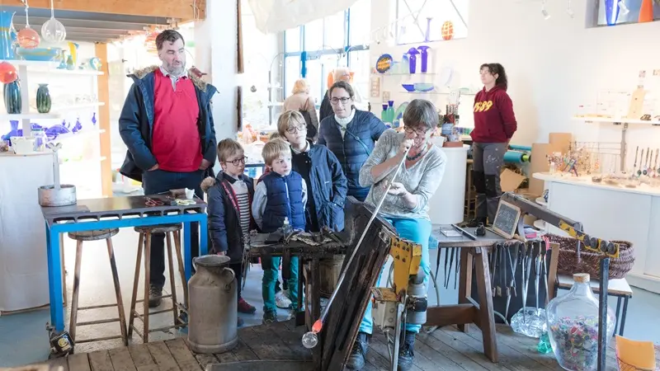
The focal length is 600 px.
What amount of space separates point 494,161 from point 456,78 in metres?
1.51

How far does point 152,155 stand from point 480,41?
4.31 metres

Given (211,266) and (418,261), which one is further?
(211,266)

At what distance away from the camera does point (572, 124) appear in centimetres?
557

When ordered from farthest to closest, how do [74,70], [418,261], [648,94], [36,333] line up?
[74,70] → [648,94] → [36,333] → [418,261]

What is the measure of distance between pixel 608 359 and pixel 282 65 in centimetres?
1016

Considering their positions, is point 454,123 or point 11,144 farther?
point 454,123

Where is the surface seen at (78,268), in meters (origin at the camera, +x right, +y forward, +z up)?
(-1.25, 2.99, -0.41)

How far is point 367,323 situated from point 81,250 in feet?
4.78

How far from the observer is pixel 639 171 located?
472 cm

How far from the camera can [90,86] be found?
685 cm

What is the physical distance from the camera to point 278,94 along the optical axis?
477 inches

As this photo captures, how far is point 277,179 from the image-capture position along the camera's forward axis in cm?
326

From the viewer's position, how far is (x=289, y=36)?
1210 cm

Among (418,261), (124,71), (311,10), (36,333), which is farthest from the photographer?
(124,71)

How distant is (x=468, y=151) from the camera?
253 inches

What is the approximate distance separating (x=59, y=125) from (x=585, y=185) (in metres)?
4.83

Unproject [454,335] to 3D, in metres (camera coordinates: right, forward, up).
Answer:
(0.68, 3.30, -0.82)

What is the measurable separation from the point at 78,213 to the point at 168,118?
823mm

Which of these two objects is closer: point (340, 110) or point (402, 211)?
point (402, 211)

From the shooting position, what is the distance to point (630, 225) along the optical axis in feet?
14.4

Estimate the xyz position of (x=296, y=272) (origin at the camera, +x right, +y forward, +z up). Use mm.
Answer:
(-198, 3578, -517)

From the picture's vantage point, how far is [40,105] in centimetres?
413
